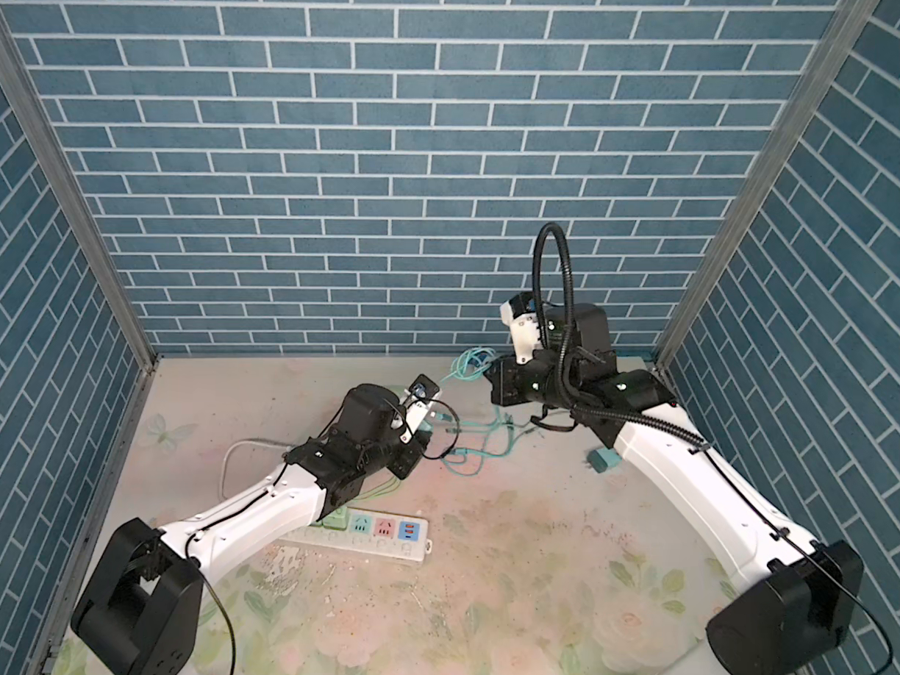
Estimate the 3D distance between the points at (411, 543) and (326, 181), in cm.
64.9
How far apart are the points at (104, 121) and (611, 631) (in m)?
1.16
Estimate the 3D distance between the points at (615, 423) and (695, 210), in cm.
67.9
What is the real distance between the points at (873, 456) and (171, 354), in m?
1.31
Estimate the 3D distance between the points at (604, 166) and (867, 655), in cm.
83.6
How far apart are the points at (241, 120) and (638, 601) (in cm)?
101.8
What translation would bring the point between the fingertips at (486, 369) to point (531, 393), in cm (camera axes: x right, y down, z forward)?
3.6, 3.8, -12.1
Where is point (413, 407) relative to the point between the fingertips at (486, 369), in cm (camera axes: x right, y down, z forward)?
-11.5, 5.7, -8.3
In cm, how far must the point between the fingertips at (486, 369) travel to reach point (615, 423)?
28.2
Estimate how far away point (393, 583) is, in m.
0.90
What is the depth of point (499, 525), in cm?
97.6
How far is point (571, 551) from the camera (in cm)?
94.6
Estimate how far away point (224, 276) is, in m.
1.11
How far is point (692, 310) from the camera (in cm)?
116.8
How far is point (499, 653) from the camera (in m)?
0.83
